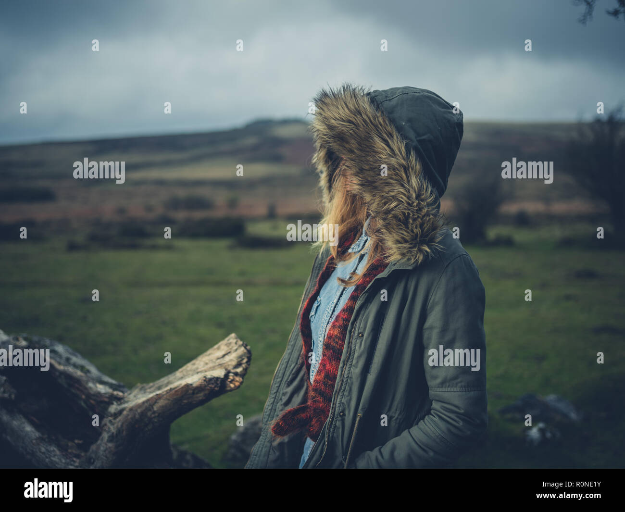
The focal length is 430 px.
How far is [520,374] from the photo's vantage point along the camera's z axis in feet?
21.8

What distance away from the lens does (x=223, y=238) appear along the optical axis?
25.5m

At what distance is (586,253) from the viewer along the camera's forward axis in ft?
60.8

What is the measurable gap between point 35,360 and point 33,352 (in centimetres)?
6

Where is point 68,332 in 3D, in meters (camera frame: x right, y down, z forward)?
(-5.00, 1.57, 8.84)

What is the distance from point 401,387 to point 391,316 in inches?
12.3

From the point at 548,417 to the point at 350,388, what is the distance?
4087 millimetres

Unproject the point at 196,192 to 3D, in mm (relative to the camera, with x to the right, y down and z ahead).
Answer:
(-11800, -6450, 43844)

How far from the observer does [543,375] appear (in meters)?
6.58

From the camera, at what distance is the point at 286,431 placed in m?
2.22

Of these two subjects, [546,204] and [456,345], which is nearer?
[456,345]

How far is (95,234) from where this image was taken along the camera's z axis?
981 inches

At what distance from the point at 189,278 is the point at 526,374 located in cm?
1098

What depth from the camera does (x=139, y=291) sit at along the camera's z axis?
12867 millimetres

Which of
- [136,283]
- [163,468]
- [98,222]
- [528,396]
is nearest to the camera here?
[163,468]

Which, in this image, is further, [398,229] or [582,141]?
[582,141]

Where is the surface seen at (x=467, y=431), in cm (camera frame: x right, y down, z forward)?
(62, 70, 172)

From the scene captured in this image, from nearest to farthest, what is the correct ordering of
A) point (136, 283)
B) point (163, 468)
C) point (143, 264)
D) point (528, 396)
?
point (163, 468) < point (528, 396) < point (136, 283) < point (143, 264)

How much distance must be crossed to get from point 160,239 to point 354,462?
968 inches

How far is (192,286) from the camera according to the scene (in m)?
13.6

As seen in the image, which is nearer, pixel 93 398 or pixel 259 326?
pixel 93 398

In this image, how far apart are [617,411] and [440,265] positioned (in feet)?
15.9

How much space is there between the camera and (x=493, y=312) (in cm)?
1020
